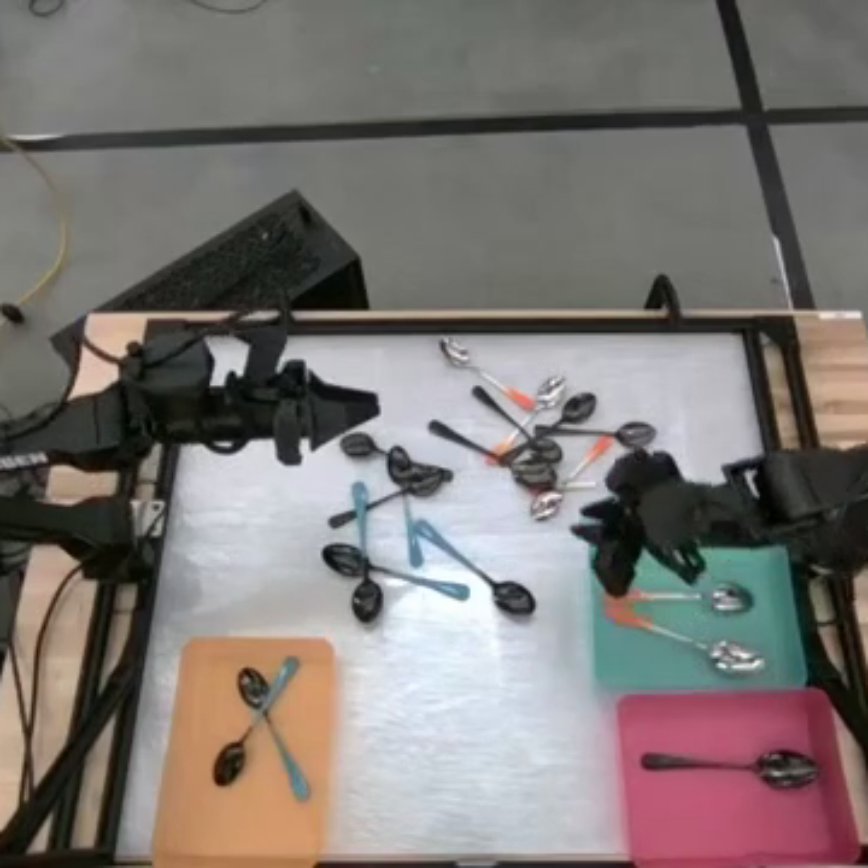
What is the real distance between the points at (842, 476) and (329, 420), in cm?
47.7
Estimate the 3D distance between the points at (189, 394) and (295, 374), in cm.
18.0
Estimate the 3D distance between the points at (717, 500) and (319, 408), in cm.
37.5
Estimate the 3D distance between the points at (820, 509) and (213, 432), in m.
0.565
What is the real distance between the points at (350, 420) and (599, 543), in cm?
27.9
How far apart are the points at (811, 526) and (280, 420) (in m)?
0.482
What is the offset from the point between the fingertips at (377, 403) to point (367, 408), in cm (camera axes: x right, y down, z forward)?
-0.7, 0.6, -2.4
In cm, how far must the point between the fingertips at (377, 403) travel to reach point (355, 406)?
3.5
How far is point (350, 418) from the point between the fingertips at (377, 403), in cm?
4.0
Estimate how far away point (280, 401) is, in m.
0.678
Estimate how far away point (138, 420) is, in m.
0.701
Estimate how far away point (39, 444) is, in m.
0.703
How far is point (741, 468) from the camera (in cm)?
72.6
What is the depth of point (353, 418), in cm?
75.3
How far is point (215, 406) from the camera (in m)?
0.733
